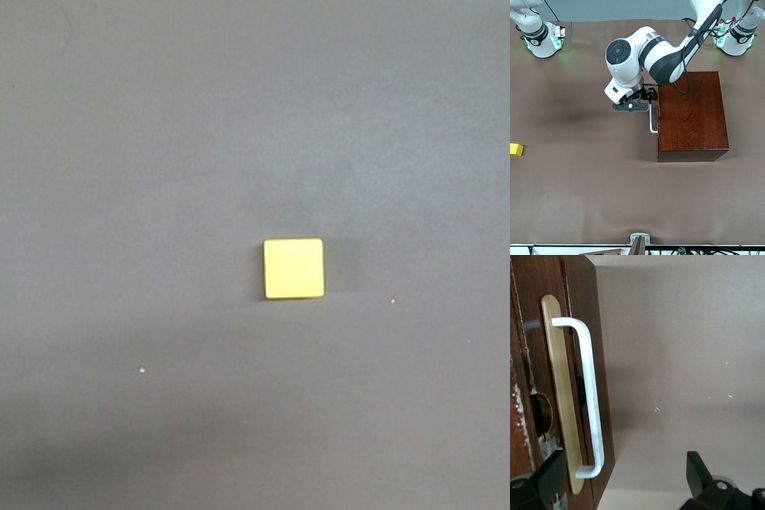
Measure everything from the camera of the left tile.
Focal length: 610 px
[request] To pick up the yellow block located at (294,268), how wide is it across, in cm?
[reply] 5.2 centimetres
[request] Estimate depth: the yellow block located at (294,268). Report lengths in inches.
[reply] 20.4 inches
